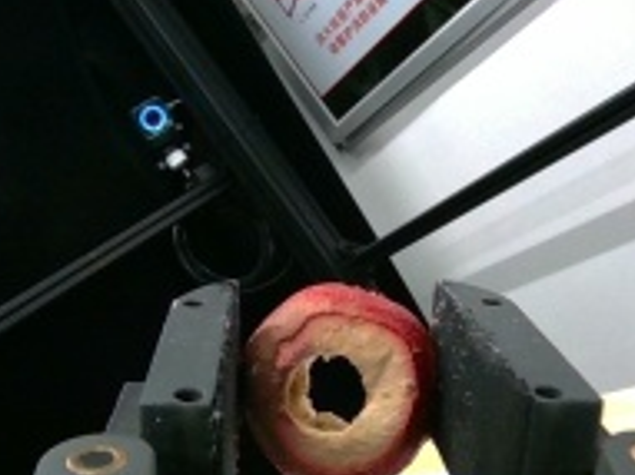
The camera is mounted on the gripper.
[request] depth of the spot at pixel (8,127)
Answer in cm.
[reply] 137.1 centimetres
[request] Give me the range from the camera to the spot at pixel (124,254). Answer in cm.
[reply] 137.9 centimetres
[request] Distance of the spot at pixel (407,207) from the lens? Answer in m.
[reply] 1.696 metres
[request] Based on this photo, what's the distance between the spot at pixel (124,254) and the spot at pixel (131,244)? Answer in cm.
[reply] 2.6 centimetres
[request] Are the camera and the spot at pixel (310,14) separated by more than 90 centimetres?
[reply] yep
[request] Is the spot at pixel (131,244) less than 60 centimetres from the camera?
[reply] nope
